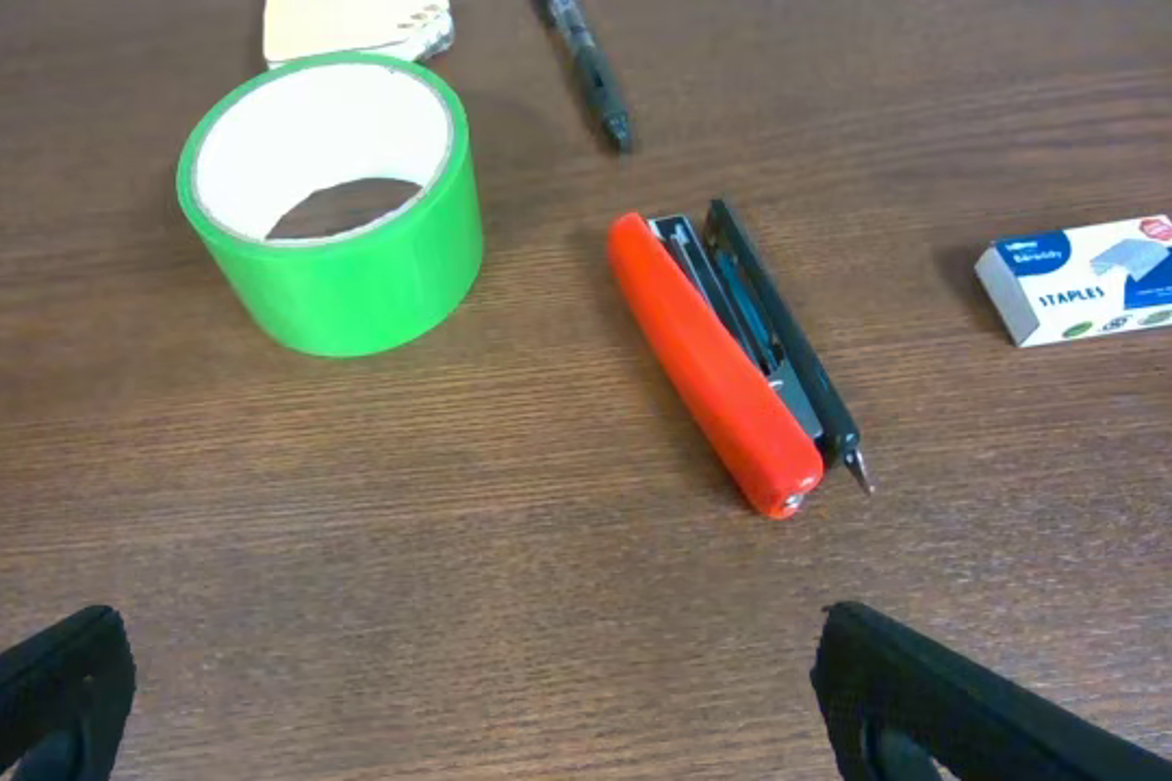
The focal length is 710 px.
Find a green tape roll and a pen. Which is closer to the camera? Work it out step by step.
Green tape roll: pixel (344, 118), depth ≈ 24.6 cm
Pen: pixel (591, 63), depth ≈ 28.4 cm
Comparison: 24.6 < 28.4
Answer: green tape roll
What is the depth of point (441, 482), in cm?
20.7
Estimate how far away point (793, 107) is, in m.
0.271
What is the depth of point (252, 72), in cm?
31.3
